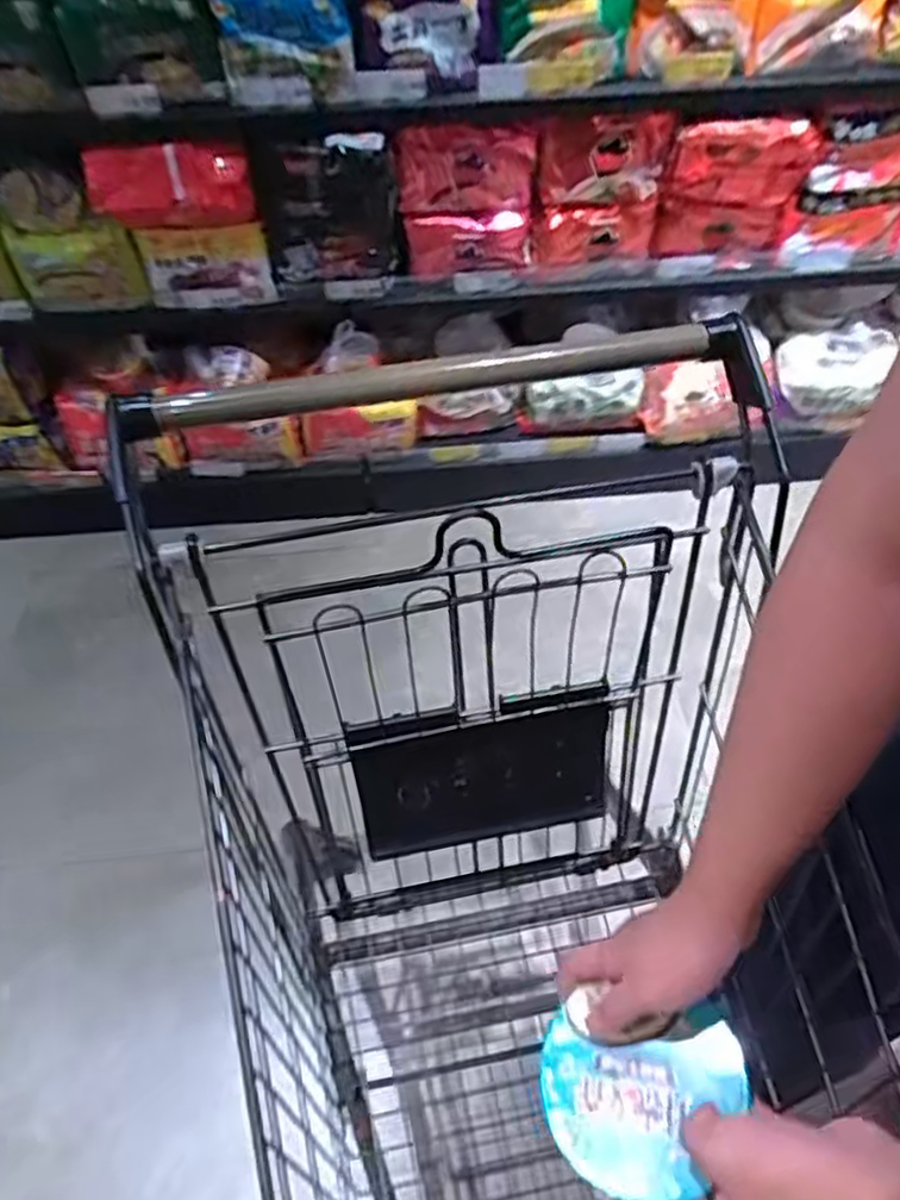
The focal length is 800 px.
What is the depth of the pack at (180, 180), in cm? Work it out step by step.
Edges: (86, 191), (251, 182)
Physical size ~ 22.5 cm
Size in pixels = sqrt((251 - 86)**2 + (191 - 182)**2) = 165 px
Depth = focal length * physical size / size in pixels = 800 * 22.5 / 165 = 109.1 cm
